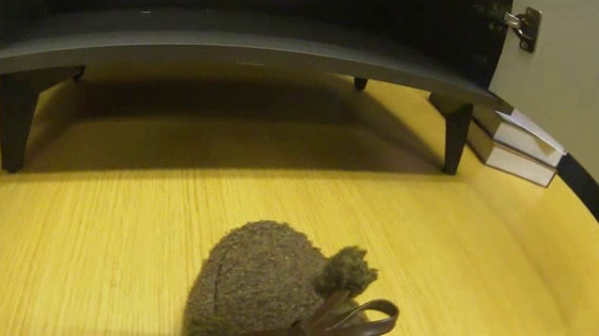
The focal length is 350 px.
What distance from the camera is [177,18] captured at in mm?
285

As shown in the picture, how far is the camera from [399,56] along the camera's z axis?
314 millimetres

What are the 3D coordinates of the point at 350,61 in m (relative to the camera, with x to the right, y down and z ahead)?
(0.041, -0.088, 0.237)

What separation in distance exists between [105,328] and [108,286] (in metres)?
0.031

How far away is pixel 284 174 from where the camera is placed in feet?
0.959

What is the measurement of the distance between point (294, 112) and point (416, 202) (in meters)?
0.186

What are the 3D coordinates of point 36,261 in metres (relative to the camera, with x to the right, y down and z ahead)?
(-0.161, 0.063, 0.157)

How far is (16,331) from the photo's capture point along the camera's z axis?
0.376ft

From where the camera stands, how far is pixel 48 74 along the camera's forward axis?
21.9cm

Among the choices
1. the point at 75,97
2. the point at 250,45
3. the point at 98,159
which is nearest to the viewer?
the point at 250,45

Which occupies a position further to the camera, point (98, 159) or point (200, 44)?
point (98, 159)

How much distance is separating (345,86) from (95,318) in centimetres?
51.2

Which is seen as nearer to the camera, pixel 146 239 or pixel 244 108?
pixel 146 239

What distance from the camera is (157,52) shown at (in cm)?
19.4

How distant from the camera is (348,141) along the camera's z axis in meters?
0.378

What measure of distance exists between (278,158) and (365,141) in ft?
0.407

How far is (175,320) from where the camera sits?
0.510 ft
